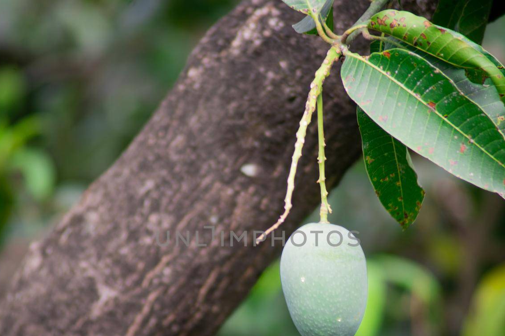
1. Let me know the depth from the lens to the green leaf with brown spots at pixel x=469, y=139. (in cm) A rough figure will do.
63 centimetres
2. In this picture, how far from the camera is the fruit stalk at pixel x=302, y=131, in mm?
631 millimetres
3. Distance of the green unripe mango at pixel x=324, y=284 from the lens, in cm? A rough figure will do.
67 centimetres
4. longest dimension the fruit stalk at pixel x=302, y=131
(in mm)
148 millimetres
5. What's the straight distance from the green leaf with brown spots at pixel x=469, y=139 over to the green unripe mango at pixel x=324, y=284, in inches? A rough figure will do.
6 inches
